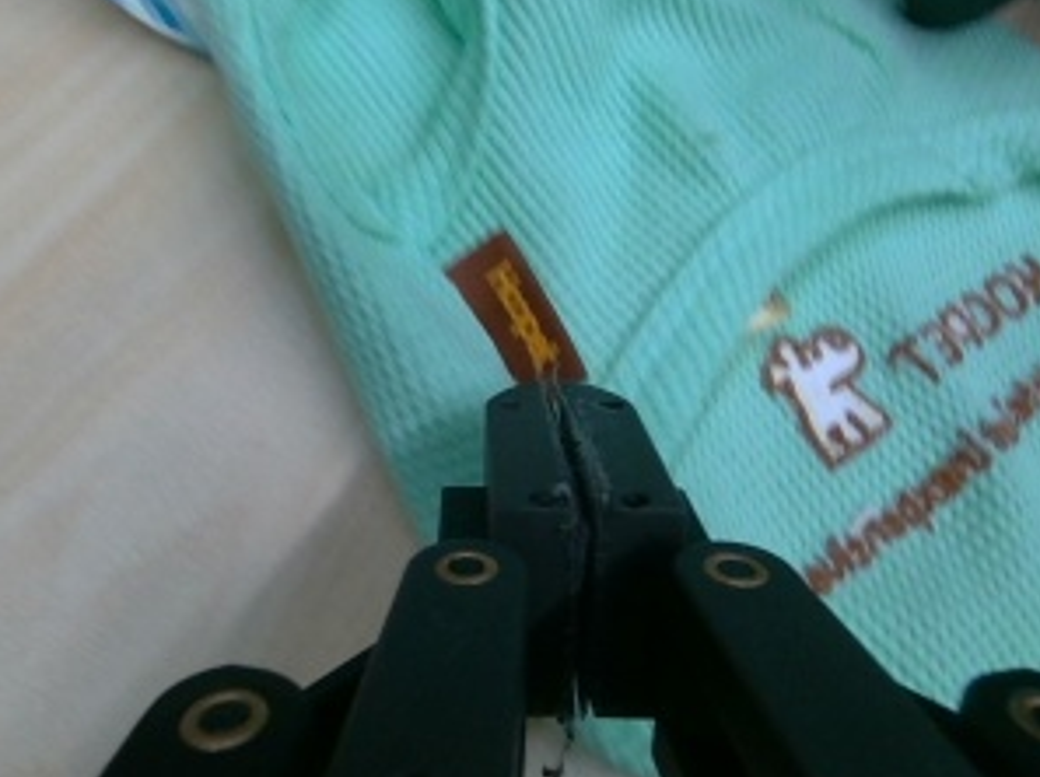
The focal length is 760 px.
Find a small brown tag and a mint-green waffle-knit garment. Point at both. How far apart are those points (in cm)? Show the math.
Small brown tag: at (495, 278), depth ≈ 11.7 cm
Mint-green waffle-knit garment: at (726, 145), depth ≈ 13.8 cm
Gap in the image plane ≈ 5.0 cm
Depth gap = 13.8 − 11.7 = 2.1 cm
Straight-line distance = √(gap in the image plane² + depth gap²) = √(5.0² + 2.1²) = 5.4 cm
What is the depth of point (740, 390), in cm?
11.8
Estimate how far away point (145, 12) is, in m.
0.141
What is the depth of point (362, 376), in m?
0.109
